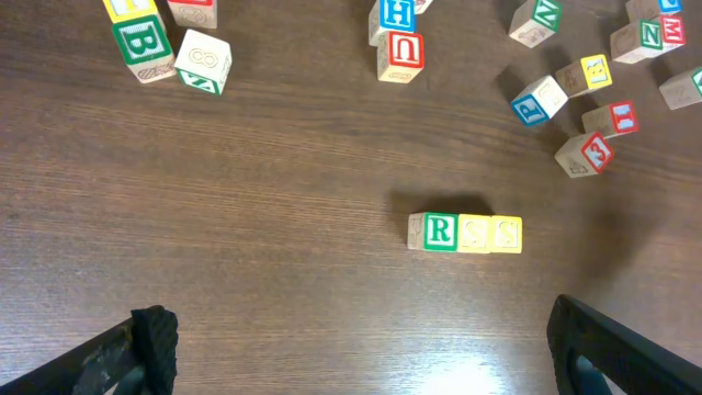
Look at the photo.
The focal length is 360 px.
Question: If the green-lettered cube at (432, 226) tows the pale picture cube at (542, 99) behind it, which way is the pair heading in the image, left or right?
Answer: left

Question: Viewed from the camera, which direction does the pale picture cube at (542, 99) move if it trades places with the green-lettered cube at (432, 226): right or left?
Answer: left

